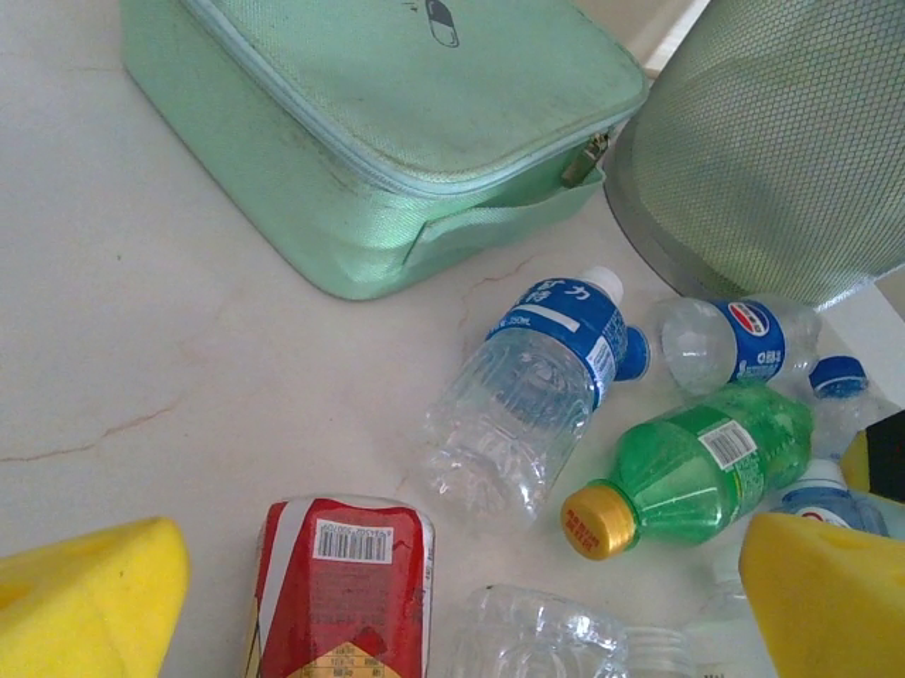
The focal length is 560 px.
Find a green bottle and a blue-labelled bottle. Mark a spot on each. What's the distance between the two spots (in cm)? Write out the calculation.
Green bottle: pixel (699, 465), depth ≈ 24.7 cm
Blue-labelled bottle: pixel (504, 430), depth ≈ 21.6 cm
Difference in the image plane ≈ 9.3 cm
Depth difference = 24.7 − 21.6 = 3.1 cm
Straight-line distance = √(difference in the image plane² + depth difference²) = √(9.3² + 3.1²) = 9.8 cm
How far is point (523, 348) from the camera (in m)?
0.24
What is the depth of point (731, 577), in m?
0.28
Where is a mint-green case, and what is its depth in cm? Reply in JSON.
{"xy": [393, 137], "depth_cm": 23.2}
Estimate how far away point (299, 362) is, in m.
0.26
